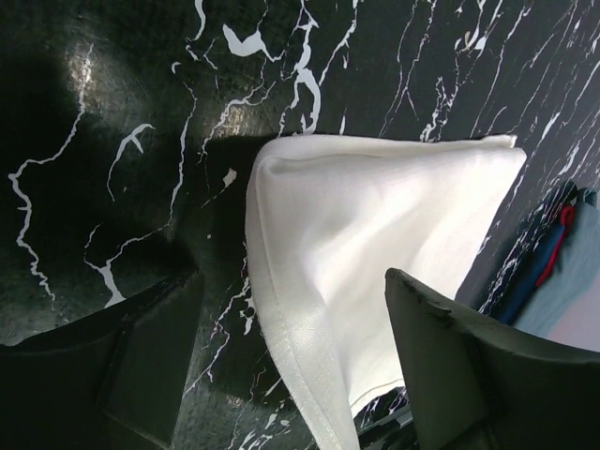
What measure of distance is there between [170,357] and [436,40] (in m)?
0.18

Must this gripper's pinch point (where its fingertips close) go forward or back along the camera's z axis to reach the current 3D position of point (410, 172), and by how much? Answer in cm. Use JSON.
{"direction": "forward", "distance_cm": 4.7}

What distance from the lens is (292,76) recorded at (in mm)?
140

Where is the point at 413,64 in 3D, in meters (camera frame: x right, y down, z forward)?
(0.055, -0.081, 0.179)

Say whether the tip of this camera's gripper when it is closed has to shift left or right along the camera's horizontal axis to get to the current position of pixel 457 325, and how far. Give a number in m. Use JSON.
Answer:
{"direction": "right", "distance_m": 0.039}

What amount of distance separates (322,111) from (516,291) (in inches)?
19.21

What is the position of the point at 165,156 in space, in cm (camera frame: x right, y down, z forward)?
(-4.6, -2.4, 12.3)

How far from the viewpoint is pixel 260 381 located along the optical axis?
225mm

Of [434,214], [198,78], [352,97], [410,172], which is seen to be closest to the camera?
[198,78]

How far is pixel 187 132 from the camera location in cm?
12.4

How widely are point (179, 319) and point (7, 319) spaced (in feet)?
0.18

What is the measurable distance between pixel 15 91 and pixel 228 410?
193 mm

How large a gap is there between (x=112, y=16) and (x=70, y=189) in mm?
51

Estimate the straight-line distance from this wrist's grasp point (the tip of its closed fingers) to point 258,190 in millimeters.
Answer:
38

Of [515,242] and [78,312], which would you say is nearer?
[78,312]

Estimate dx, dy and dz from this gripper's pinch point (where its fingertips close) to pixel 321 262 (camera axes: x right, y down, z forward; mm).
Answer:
(12, -2, 34)

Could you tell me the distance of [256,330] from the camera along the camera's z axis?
19.8cm

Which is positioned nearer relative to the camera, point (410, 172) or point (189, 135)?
point (189, 135)

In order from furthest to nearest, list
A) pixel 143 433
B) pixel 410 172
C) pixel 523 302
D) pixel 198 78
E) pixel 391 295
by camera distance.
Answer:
1. pixel 523 302
2. pixel 410 172
3. pixel 391 295
4. pixel 198 78
5. pixel 143 433

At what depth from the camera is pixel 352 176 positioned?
16.9 centimetres

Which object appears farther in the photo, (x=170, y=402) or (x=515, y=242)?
(x=515, y=242)

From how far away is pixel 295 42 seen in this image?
0.13 meters

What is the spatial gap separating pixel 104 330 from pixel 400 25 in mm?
165

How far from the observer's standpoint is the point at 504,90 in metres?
0.25

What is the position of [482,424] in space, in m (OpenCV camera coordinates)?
(0.036, 0.039, 0.071)

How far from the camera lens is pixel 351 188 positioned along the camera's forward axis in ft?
0.56

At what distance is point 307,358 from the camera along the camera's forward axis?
0.523ft
